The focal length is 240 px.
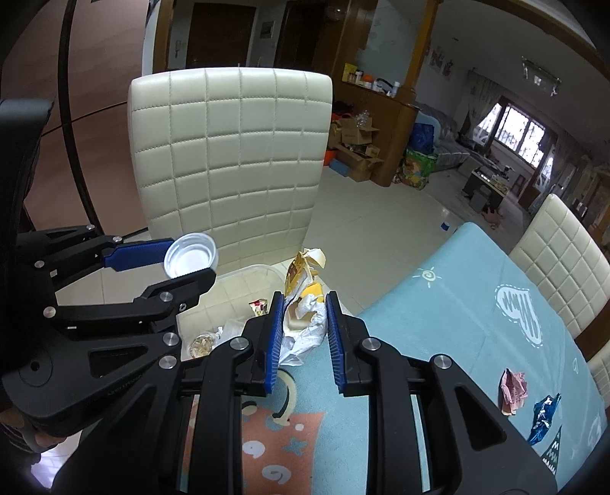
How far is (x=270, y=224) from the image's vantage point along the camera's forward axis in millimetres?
545

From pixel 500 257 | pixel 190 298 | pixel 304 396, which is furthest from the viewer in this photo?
pixel 500 257

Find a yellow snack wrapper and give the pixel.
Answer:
(303,278)

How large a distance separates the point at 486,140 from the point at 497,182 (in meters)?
2.74

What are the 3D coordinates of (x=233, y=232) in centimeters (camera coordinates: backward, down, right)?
(-49.8, -2.7, -15.6)

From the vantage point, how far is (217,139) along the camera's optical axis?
352mm

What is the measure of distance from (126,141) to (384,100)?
200.2 cm

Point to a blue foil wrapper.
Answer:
[543, 419]

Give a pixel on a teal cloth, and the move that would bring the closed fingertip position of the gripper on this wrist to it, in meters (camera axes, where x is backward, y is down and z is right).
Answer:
[457,327], offset (-0.115, 0.072, 0.198)

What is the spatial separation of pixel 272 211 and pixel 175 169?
9.49 inches

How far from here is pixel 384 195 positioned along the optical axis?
80.31 inches

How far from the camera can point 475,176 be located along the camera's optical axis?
2.36 meters

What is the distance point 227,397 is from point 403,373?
2.13 inches

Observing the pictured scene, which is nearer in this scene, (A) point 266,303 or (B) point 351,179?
(A) point 266,303

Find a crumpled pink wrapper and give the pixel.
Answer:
[514,388]

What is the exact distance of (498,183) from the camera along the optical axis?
218.2 cm

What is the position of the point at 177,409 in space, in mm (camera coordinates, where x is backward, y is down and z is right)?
(-52, 52, -40)

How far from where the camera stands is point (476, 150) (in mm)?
3947

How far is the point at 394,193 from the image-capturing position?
6.942 feet

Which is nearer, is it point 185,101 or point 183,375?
point 183,375

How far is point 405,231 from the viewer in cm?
169.9
